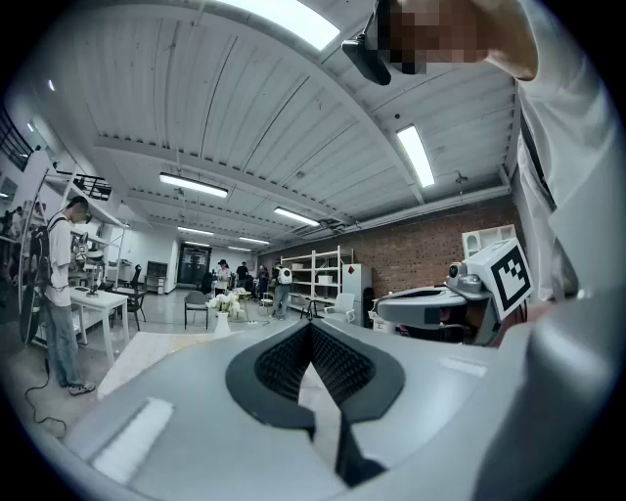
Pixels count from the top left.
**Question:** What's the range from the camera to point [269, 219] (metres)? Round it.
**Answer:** 4.44

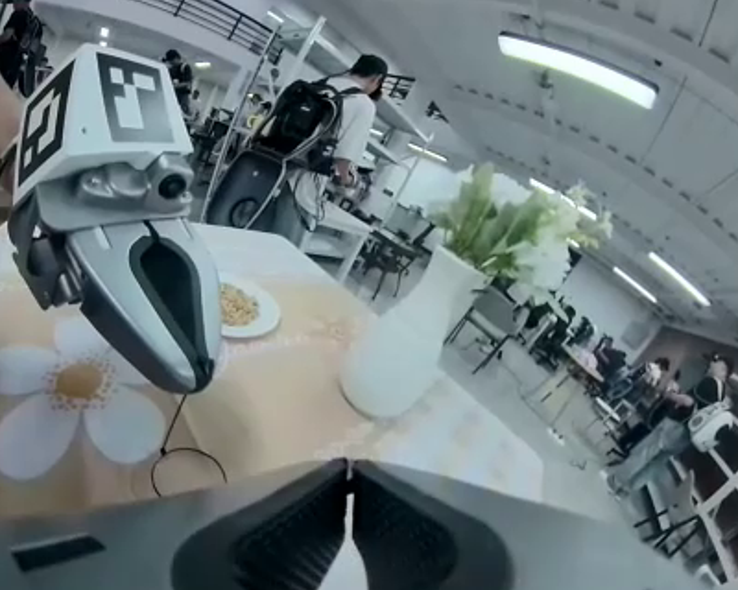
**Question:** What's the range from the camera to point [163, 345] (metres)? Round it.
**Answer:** 0.09

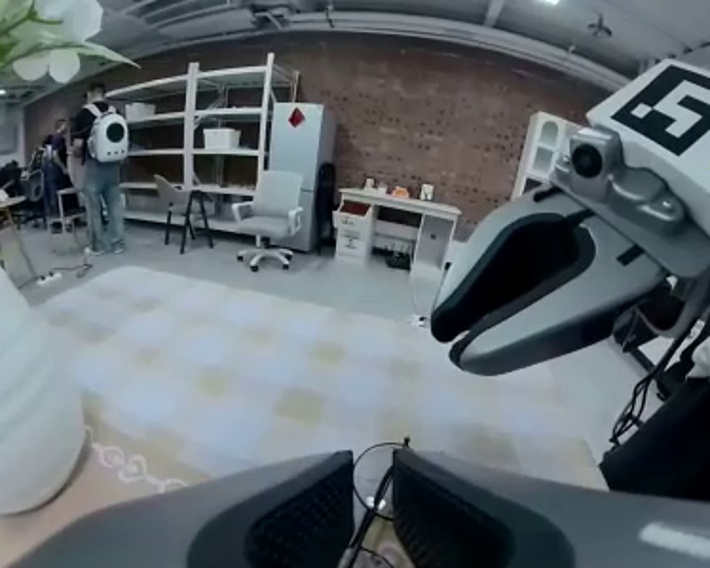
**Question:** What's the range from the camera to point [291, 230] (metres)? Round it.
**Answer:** 2.63

